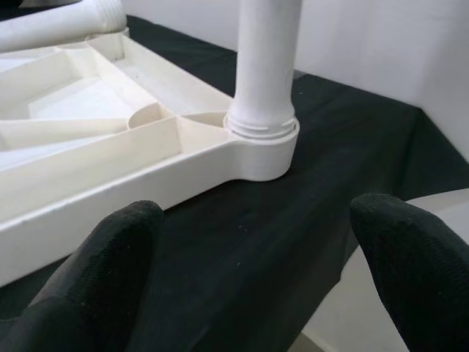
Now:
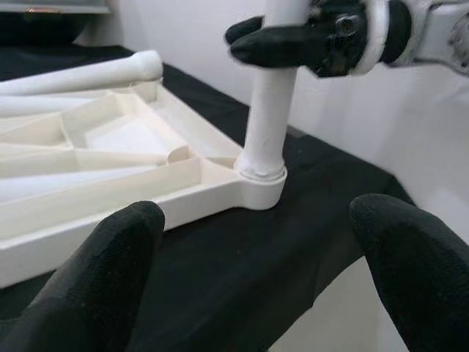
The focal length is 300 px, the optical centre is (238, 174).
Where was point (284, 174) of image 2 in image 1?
[296, 128]
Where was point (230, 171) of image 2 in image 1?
[219, 130]
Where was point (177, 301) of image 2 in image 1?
[153, 338]
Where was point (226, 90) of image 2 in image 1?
[209, 38]
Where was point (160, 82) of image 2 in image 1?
[125, 33]
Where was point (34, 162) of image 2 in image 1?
out of view
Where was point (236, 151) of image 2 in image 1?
[225, 103]
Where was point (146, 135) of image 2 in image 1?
[110, 98]
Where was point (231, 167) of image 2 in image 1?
[220, 125]
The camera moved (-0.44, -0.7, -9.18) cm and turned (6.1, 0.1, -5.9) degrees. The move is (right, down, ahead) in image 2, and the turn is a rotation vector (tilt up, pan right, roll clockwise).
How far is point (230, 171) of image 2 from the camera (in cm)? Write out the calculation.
Match in image 1: (219, 130)
Lens distortion: small
Corrected for the turn = (219, 130) rotated by (-6.1, -0.1, 5.9) degrees = (222, 160)
Parallax in y = 160 - 171 = -11 px
Pixels from centre = 160 - 174 = -14 px
Depth = (focal length * move down - pixels from centre * move ahead) / parallax = (300 * (-0.7) - (-14) * (-9.18)) / (-11) = (-210 - 128.52) / (-11) = -338.52 / (-11) = 30.8 cm
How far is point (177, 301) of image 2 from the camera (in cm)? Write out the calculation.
Match in image 1: (153, 338)
Lens distortion: small
Corrected for the turn = (153, 338) rotated by (-6.1, -0.1, 5.9) degrees = (128, 372)
Parallax in y = 372 - 301 = 71 px
Pixels from centre = 372 - 174 = 198 px
Depth = (focal length * move down - pixels from centre * move ahead) / parallax = (300 * (-0.7) - 198 * (-9.18)) / 71 = (-210 - (-1817.64)) / 71 = 1607.64 / 71 = 22.6 cm
